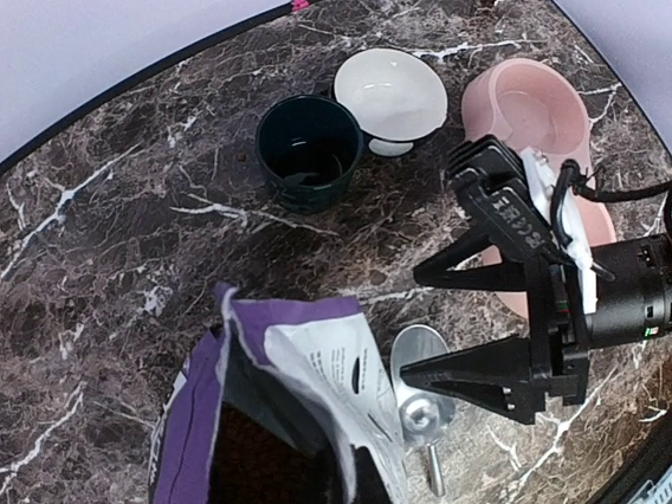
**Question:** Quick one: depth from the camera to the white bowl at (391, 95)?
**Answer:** The camera is 0.397 metres from the white bowl at (391, 95).

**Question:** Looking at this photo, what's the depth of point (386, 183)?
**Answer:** 0.412 metres or so.

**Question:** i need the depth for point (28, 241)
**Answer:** I'd estimate 0.363 metres.

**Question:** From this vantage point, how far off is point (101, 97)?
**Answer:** Roughly 0.408 metres.

